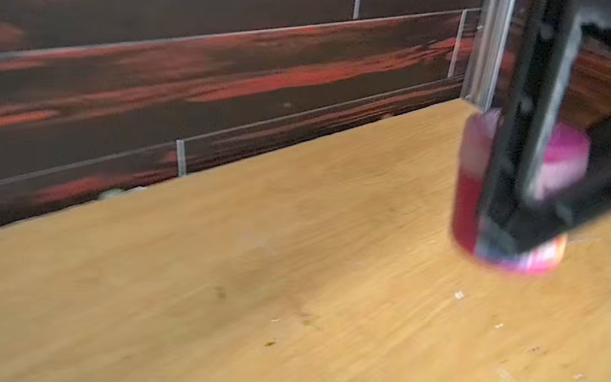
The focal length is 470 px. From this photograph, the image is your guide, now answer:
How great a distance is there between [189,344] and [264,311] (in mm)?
59

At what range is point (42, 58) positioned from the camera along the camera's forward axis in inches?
17.30

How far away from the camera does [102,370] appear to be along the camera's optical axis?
1.199 feet

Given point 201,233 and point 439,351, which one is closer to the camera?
point 439,351

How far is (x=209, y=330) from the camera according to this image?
38.9cm

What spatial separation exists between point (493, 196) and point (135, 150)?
0.465 meters

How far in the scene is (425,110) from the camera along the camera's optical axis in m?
0.731

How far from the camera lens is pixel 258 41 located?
21.00 inches

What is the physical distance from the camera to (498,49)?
72.7 centimetres

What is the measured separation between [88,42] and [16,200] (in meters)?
0.154

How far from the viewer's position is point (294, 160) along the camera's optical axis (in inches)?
23.45

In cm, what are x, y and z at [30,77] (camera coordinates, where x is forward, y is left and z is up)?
(44.3, 22.1, 9.1)

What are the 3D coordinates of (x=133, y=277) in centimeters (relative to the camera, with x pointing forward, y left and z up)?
(43.6, 13.7, -6.7)

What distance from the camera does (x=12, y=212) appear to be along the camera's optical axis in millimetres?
497

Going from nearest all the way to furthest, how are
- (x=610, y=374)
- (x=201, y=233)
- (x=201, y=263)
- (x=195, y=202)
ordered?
(x=610, y=374)
(x=201, y=263)
(x=201, y=233)
(x=195, y=202)

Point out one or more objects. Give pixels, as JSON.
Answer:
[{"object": "pink paint jar", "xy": [471, 191]}]

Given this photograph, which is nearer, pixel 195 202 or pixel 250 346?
pixel 250 346

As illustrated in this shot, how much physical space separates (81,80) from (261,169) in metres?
0.197
